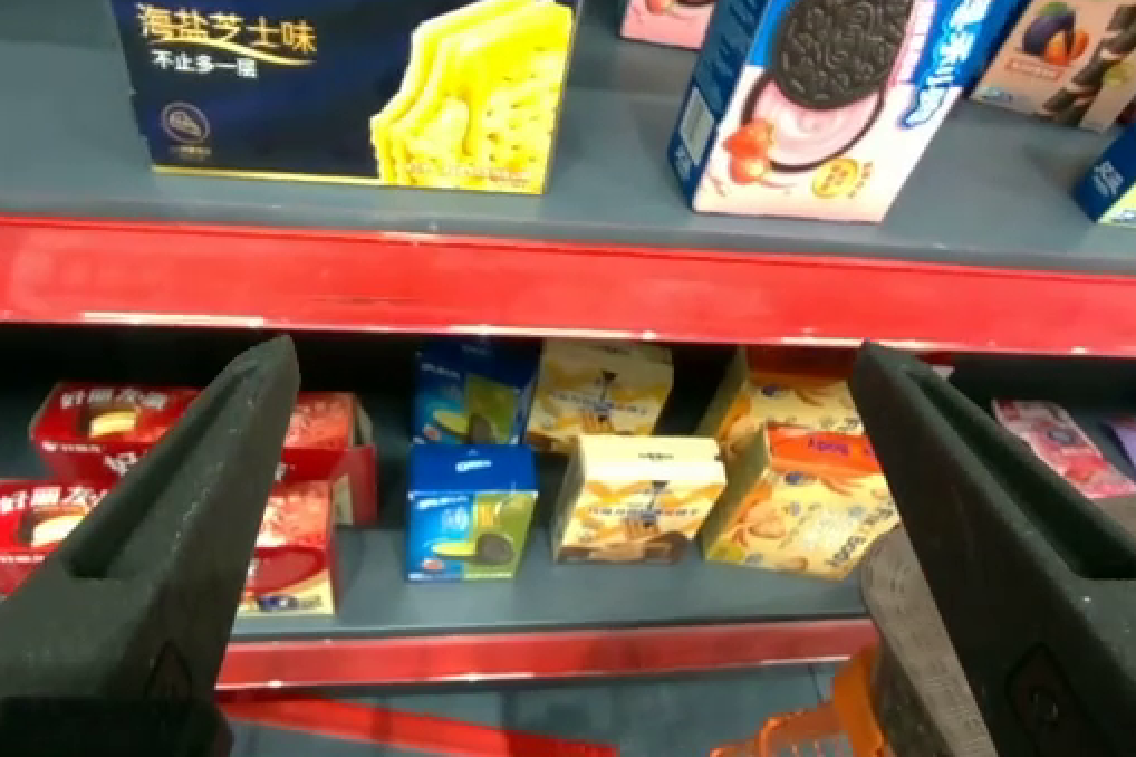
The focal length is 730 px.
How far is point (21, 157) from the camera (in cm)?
26.0
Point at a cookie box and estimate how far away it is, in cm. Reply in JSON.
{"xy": [831, 90], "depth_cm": 26.8}
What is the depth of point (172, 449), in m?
0.09
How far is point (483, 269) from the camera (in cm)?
27.3
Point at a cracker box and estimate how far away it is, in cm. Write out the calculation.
Position in the image: (340, 81)
Opposite edges: (132, 87), (563, 87)
Size in the image = 563 - 132 = 431 px
True size ≈ 14.6 cm
Distance = focal length · true size / size in the image = 730 · 14.6 / 431 = 24.7 cm
